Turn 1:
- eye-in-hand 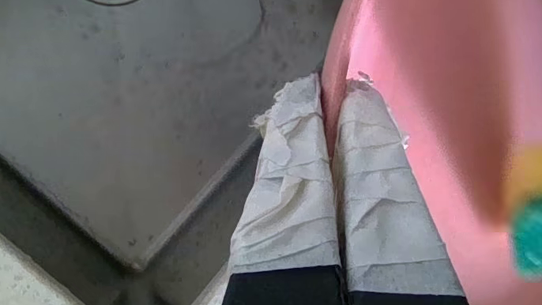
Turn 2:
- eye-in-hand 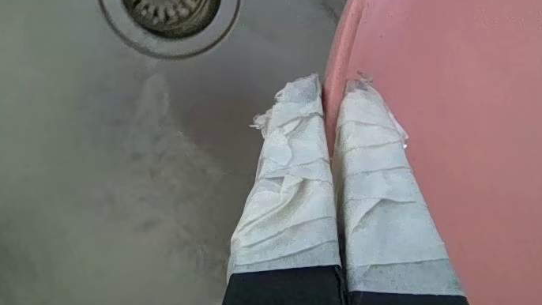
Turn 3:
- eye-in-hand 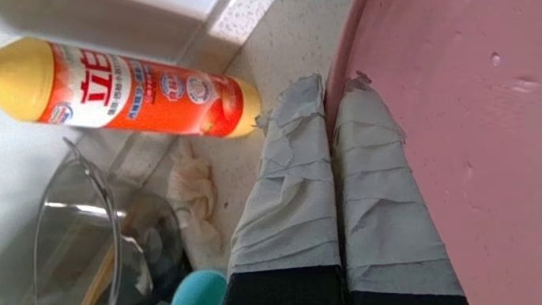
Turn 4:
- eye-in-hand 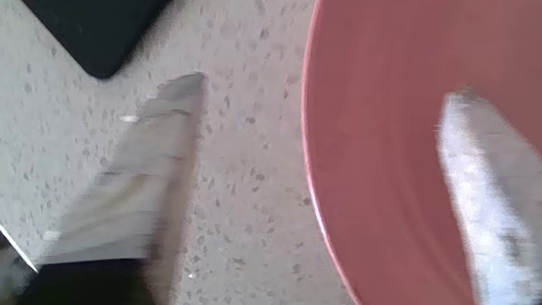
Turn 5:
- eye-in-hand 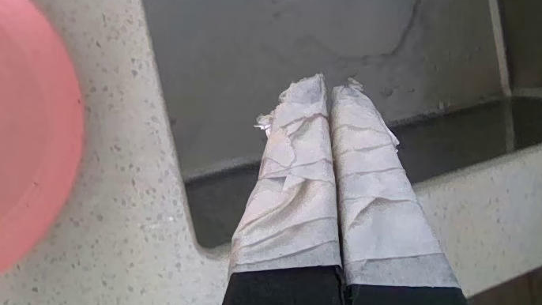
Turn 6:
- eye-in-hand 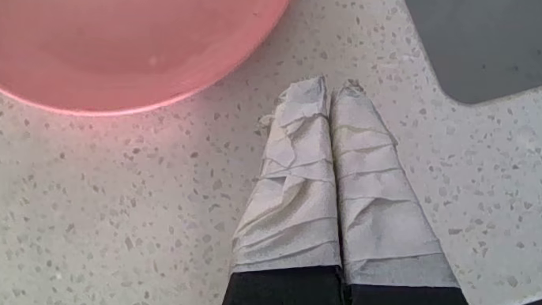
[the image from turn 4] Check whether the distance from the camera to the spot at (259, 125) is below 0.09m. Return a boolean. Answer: false
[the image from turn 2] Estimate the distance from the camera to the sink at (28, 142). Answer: 0.403m
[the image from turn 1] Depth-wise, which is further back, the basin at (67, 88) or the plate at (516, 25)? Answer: the basin
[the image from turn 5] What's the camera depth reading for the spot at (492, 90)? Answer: 0.686m
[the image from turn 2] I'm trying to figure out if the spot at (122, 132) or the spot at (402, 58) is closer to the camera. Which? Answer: the spot at (402, 58)
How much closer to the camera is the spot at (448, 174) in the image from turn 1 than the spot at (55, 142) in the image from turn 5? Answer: 0.126m
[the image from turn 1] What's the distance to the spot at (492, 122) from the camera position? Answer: 0.181m
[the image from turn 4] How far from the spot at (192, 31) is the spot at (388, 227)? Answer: 0.089m
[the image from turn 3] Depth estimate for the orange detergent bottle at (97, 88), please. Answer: 0.358m
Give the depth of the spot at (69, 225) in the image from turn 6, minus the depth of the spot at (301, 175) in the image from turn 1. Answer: 0.155m
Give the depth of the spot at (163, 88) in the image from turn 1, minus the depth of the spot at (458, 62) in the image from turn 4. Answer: 0.444m
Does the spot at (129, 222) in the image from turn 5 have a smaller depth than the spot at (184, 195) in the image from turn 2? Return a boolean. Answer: true
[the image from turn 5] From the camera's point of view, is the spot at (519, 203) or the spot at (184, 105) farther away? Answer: the spot at (184, 105)
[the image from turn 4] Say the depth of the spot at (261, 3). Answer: 0.160m
